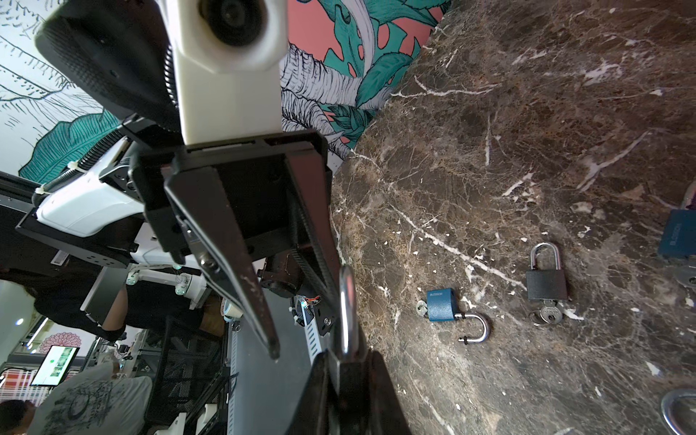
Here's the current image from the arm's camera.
the depth at the spot at x=287, y=61?
a: 1.88 m b: 0.31 m c: 1.03 m d: 0.56 m
d
the depth at the spot at x=606, y=114?
a: 1.19 m b: 0.13 m c: 0.26 m d: 0.56 m
c
the depth at the spot at x=271, y=404?
a: 0.53 m b: 1.13 m
a
the depth at the spot at x=123, y=24?
a: 0.13 m b: 0.07 m
a
the depth at the spot at x=228, y=205?
a: 0.06 m b: 0.10 m
b
the depth at the spot at x=460, y=315?
a: 1.32 m b: 0.30 m c: 0.62 m
b
Calculate the distance from the spot at x=460, y=315 to the spot at x=123, y=24.
a: 0.56 m b: 0.24 m c: 0.37 m
c
